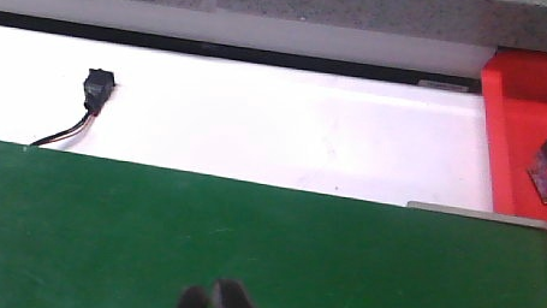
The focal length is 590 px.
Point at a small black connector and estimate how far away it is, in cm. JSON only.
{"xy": [101, 81], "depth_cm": 47.3}
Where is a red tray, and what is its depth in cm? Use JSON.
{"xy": [530, 87], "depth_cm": 45.4}
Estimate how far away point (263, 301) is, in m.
0.295
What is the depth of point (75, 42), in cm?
52.2
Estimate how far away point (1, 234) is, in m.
0.322
